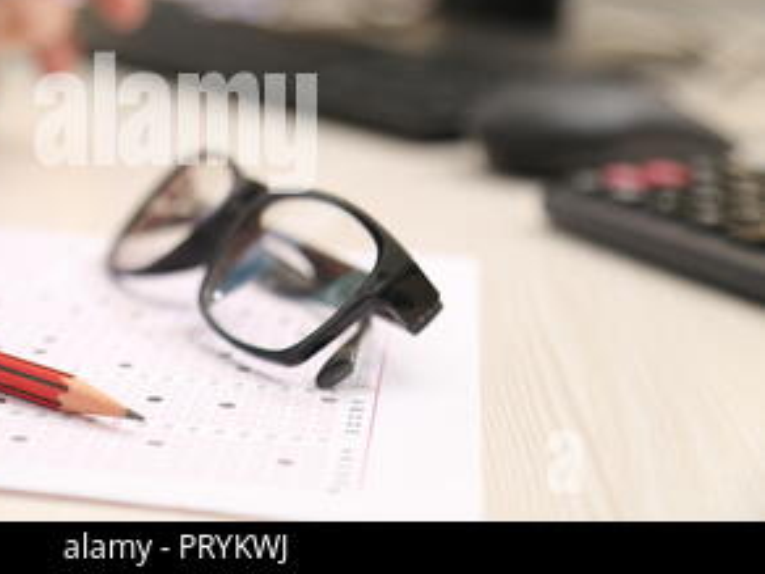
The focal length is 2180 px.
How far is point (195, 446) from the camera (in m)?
0.606
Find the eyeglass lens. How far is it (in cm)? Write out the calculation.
Location: (286, 271)
Opposite edges: (216, 323), (360, 221)
Apparent size = √((360 − 216)² + (323 − 221)²) = 176 px
Physical size ≈ 5.8 cm
Depth = focal length × physical size ÷ apparent size = 2180 × 5.8 ÷ 176 = 71.8 cm
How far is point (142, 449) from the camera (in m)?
0.604
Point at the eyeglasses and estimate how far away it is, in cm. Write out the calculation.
Location: (276, 266)
Opposite edges: (134, 213), (428, 321)
Apparent size = √((428 − 134)² + (321 − 213)²) = 313 px
Physical size ≈ 10.3 cm
Depth = focal length × physical size ÷ apparent size = 2180 × 10.3 ÷ 313 = 71.7 cm
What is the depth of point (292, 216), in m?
0.750
